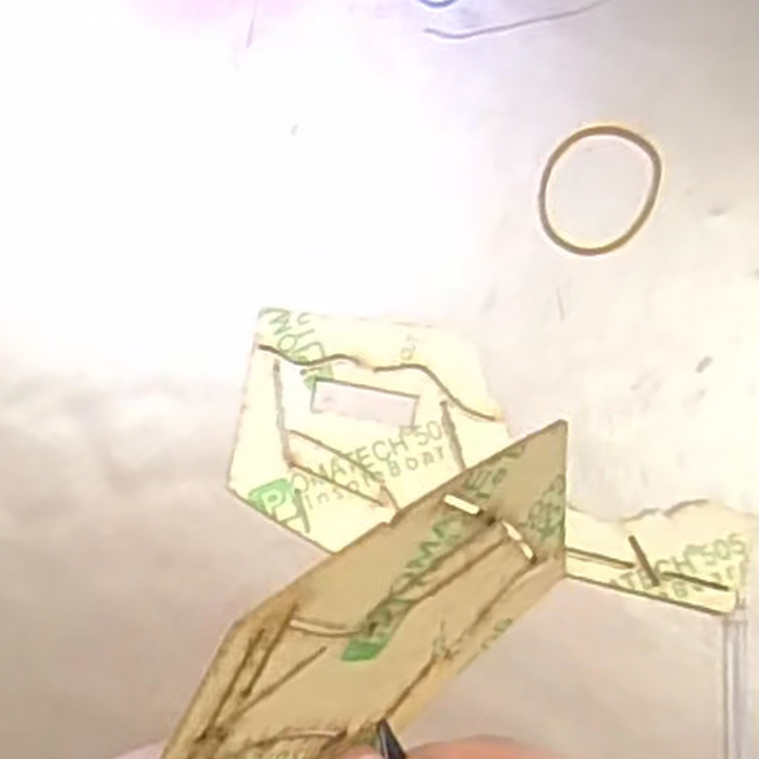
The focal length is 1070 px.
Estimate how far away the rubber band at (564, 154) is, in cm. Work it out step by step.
Opposite edges: (599, 123), (599, 257)
True size ≈ 4.5 cm
Size in pixels = 257 - 123 = 134 px
Depth = focal length · true size / size in pixels = 1070 · 4.5 / 134 = 35.9 cm
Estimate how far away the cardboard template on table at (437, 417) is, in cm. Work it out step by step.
Opposite edges: (234, 439), (753, 526)
True size ≈ 17.2 cm
Size in pixels = √((753 - 234)² + (526 - 439)²) = 526 px
Depth = focal length · true size / size in pixels = 1070 · 17.2 / 526 = 35.0 cm
